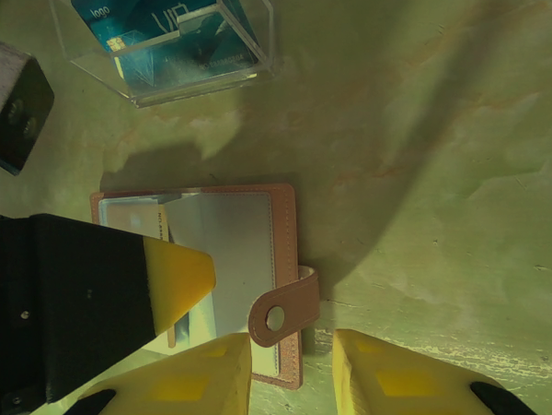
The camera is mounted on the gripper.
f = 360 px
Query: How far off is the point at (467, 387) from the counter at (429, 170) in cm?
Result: ~10.6 cm
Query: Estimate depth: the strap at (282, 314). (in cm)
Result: ~14.4 cm
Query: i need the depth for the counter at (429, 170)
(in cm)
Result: ~15.0 cm
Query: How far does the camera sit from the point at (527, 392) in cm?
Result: ~13.9 cm
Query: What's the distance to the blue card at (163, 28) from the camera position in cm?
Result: ~17.6 cm
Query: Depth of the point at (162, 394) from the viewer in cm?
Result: ~7.0 cm
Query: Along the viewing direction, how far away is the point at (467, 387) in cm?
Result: ~6.1 cm
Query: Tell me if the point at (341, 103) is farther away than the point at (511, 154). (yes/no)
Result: yes
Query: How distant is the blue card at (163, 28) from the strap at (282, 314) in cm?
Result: ~14.7 cm
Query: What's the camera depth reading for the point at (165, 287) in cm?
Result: ~12.9 cm
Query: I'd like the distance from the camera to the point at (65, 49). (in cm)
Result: ~19.9 cm
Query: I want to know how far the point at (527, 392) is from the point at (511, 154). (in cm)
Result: ~9.5 cm
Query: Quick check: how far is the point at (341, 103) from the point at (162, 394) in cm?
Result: ~13.9 cm
